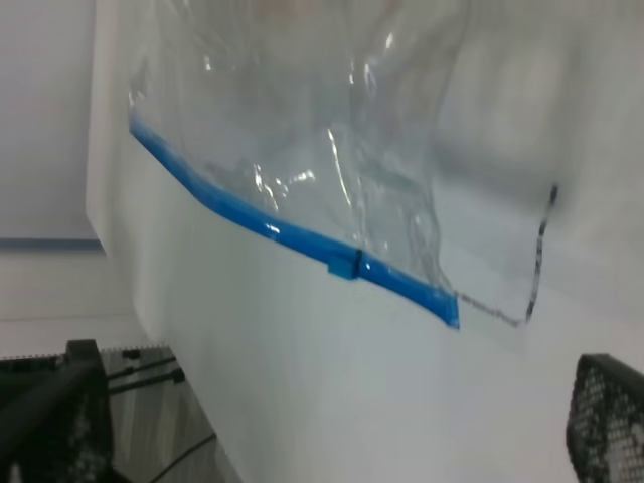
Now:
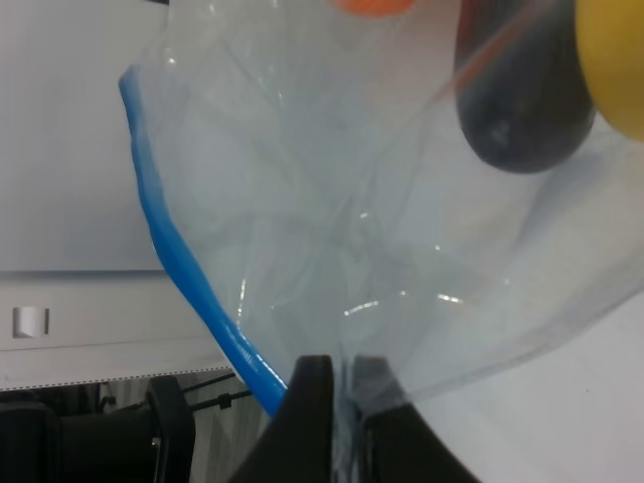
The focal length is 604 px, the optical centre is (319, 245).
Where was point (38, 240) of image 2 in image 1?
out of view
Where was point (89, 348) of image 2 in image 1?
[36, 322]
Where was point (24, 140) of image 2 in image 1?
out of view
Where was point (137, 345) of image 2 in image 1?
[86, 320]
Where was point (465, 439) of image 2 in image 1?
[310, 379]
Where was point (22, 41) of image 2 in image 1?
out of view
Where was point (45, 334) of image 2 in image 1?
out of view
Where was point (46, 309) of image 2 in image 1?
out of view
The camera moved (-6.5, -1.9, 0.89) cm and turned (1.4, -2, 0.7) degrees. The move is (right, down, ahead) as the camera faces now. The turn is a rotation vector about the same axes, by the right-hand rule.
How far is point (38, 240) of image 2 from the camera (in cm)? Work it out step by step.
In image 1: out of view, so can't triangulate
Depth: about 89.8 cm
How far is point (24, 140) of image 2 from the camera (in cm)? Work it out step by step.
In image 1: out of view, so can't triangulate
Depth: about 82.1 cm
